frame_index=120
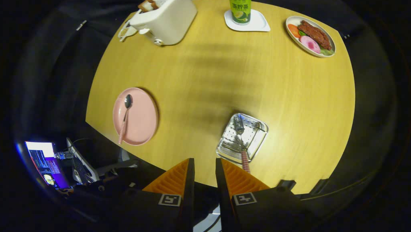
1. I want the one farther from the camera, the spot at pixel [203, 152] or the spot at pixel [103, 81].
The spot at pixel [103, 81].
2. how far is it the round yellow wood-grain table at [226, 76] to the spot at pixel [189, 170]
Around 11.6 inches.
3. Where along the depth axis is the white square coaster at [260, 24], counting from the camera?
Around 11.6 inches.
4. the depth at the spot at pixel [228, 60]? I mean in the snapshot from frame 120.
Around 13.2 inches.
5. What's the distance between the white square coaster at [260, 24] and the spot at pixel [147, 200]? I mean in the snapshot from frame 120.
Around 20.0 inches.
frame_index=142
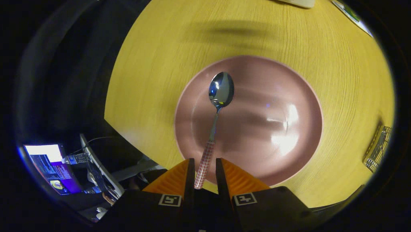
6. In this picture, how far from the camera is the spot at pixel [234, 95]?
Around 7.3 inches.
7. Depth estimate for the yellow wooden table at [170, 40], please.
Around 9.2 inches.
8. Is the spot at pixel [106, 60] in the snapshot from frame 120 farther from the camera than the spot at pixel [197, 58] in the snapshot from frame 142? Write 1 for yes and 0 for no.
1
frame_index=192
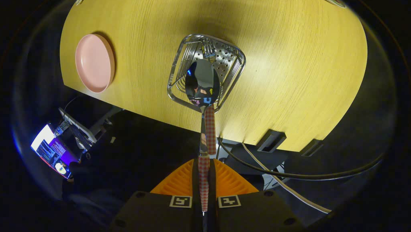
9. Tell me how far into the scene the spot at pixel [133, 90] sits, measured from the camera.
Around 12.1 inches.
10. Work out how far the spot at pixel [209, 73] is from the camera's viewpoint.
Around 5.4 inches.
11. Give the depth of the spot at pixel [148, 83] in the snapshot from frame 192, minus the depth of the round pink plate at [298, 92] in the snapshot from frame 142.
5.7 inches.
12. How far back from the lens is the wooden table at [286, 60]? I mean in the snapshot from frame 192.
Around 7.1 inches.
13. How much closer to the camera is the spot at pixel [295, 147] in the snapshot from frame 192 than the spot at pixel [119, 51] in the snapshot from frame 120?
5.9 inches.
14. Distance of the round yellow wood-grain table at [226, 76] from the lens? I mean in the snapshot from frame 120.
Around 13.3 inches.
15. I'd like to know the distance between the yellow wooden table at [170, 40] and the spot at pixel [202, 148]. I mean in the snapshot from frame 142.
Around 10.1 inches.
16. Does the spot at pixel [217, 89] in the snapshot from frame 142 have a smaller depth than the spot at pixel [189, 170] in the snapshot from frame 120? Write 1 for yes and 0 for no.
0
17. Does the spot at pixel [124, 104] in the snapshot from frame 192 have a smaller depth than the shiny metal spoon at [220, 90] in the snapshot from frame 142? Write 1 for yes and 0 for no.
0
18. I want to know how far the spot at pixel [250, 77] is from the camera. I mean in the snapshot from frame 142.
Around 6.7 inches.
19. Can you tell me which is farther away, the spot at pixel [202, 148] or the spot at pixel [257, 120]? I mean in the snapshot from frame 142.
The spot at pixel [202, 148].
